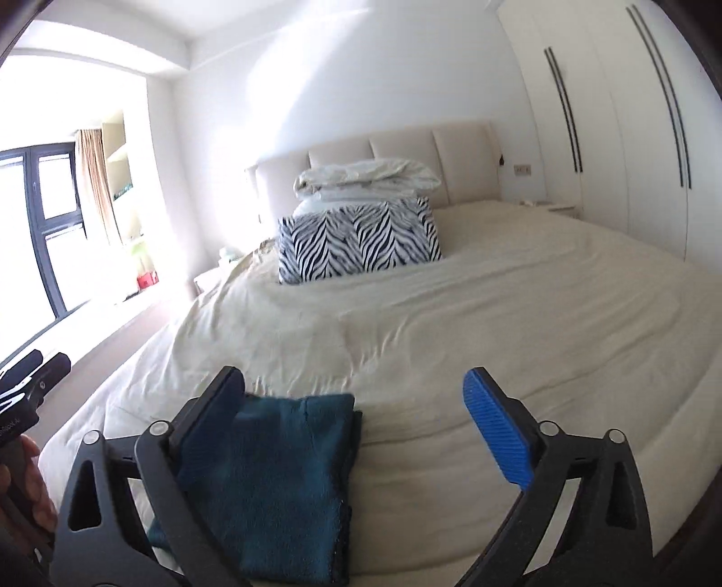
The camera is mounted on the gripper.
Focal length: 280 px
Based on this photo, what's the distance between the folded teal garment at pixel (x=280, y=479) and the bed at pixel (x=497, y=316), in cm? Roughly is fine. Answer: 50 cm
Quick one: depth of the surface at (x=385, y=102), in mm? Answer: 1766 mm
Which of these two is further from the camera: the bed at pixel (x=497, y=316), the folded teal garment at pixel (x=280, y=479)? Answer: The bed
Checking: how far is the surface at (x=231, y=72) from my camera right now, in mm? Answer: 1667 mm
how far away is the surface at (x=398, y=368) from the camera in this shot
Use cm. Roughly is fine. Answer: 47 cm
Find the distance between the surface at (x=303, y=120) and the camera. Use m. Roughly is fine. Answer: 1.85 m
